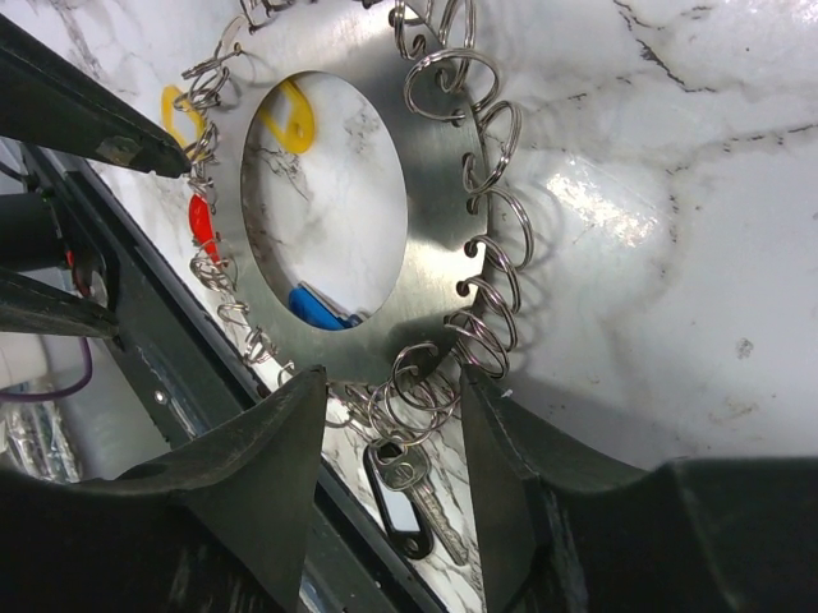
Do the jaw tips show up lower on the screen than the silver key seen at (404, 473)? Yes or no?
no
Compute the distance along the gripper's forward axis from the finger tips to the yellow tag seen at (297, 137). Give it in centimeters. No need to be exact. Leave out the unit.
8
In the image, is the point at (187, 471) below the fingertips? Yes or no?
yes
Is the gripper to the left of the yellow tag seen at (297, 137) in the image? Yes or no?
no
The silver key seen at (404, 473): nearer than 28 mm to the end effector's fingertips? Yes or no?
no
